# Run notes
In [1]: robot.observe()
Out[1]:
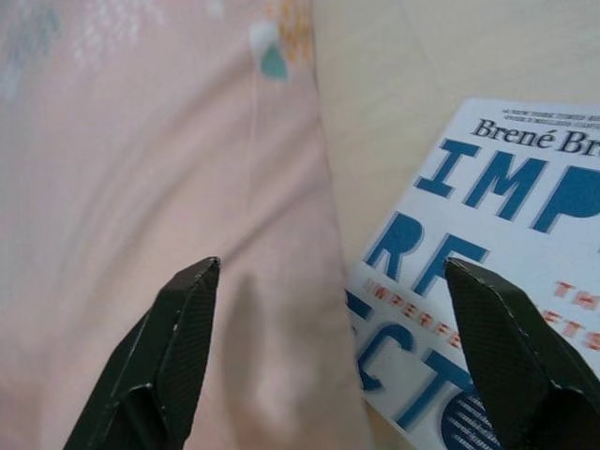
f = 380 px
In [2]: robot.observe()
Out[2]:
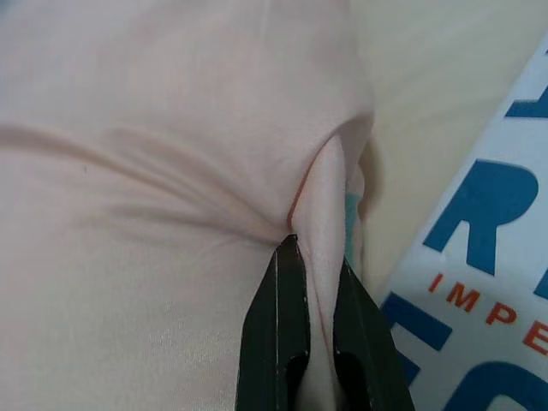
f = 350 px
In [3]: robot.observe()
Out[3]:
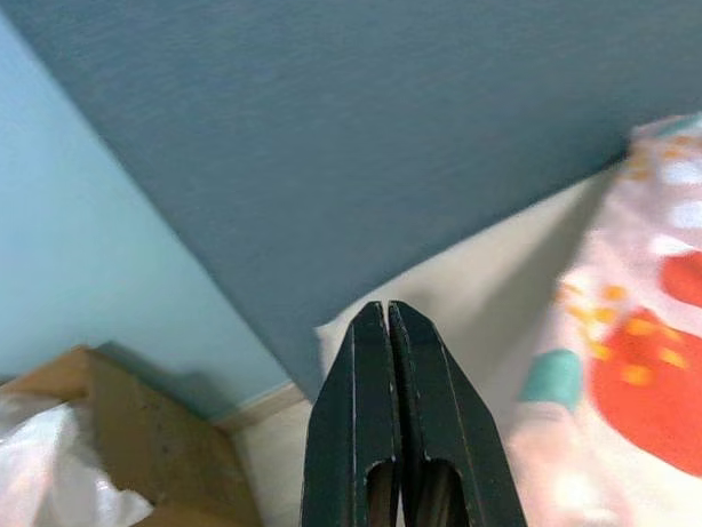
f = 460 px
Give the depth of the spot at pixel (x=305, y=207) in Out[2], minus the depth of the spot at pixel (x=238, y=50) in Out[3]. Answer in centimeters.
-21.1 centimeters
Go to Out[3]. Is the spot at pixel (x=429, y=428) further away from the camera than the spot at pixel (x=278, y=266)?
No
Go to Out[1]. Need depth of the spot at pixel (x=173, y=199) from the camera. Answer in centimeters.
17.5 centimeters
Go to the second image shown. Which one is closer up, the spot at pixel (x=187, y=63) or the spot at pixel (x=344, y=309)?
The spot at pixel (x=344, y=309)
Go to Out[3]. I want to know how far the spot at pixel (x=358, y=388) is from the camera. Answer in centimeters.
7.6 centimeters
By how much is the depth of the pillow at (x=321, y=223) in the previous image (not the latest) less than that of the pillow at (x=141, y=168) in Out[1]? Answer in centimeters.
9.3 centimeters
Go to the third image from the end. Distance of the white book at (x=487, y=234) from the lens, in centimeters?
18.8 centimeters
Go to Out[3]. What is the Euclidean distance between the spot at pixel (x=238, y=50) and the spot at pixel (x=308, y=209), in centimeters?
14.1 centimeters
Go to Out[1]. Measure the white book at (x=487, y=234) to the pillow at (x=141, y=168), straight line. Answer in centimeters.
17.1 centimeters
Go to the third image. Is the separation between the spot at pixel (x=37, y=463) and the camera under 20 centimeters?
No
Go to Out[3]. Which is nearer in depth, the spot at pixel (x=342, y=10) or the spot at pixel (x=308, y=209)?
The spot at pixel (x=342, y=10)
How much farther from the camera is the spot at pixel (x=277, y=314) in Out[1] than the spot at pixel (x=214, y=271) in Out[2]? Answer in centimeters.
8.2 centimeters
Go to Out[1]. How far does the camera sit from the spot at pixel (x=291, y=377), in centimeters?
18.0 centimeters
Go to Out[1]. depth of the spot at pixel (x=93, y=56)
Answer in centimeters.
20.9 centimeters
